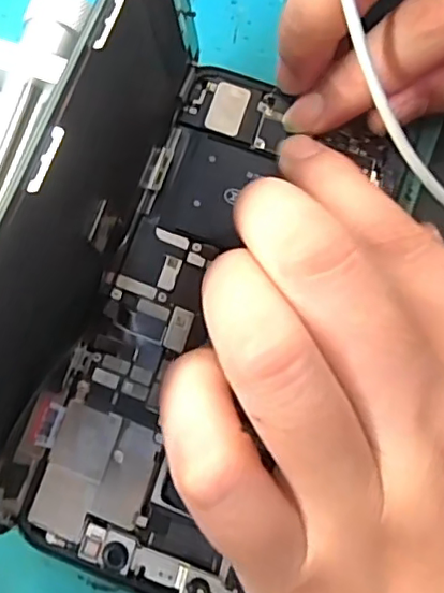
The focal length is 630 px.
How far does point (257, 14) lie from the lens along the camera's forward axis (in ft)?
0.668

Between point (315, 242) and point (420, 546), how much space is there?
59 millimetres

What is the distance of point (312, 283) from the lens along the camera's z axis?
0.131 meters

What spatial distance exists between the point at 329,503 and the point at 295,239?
5.1 cm

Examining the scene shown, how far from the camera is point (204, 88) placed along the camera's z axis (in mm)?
191

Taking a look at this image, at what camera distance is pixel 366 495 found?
0.133 meters

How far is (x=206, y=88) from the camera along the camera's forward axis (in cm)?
19.1

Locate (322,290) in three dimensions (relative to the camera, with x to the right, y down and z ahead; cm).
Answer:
(1.9, -0.2, 13.0)

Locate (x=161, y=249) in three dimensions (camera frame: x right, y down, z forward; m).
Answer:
(-0.018, -0.014, 0.179)

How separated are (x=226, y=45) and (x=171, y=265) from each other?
0.259 feet

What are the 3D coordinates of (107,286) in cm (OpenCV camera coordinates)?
(-3.2, -0.4, 17.5)

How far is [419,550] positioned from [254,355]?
0.157 ft

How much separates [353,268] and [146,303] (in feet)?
0.214

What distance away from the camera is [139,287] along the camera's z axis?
0.176 m

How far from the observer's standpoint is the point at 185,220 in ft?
0.596

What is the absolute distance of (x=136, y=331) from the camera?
17.3 centimetres

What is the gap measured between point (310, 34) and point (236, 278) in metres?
0.075

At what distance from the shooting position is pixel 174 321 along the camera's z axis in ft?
0.577
